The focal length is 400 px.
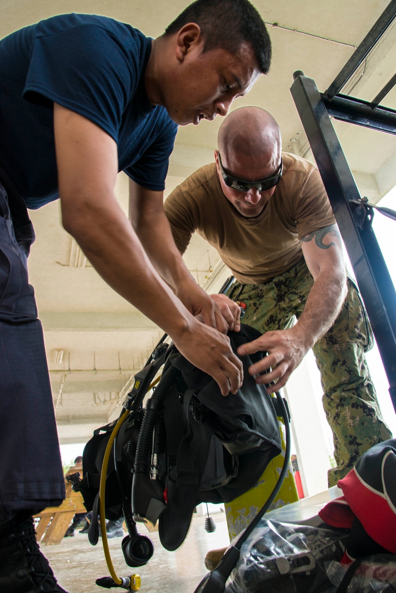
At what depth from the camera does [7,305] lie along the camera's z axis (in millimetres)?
744

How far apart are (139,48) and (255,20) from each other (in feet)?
1.10

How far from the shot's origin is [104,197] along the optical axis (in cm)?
77

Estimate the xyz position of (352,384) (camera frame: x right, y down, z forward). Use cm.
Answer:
(65, 37, 169)

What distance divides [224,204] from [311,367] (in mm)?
4679

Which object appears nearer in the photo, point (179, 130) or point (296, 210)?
point (296, 210)

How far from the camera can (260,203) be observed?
5.82ft

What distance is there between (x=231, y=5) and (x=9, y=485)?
1.20m

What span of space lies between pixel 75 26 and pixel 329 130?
0.67m

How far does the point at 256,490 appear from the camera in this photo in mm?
1526

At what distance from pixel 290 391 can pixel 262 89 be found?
12.4 feet

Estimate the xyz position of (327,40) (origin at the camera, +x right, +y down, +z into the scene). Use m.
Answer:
(1.15, -2.27, 3.56)

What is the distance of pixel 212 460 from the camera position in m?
1.11

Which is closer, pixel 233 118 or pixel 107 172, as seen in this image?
pixel 107 172

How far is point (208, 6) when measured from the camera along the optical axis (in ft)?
3.46

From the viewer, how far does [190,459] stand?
3.24 feet

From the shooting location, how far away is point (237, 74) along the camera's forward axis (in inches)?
39.7

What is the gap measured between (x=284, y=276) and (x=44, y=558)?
62.5 inches

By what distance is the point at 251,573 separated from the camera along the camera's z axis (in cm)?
79

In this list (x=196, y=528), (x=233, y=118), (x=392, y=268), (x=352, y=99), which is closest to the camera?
(x=352, y=99)

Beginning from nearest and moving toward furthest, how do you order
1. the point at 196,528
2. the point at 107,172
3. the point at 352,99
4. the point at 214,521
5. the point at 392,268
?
the point at 107,172
the point at 352,99
the point at 392,268
the point at 196,528
the point at 214,521

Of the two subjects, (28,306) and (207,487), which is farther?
(207,487)

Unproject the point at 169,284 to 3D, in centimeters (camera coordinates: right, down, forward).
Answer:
(-11, -5, 155)
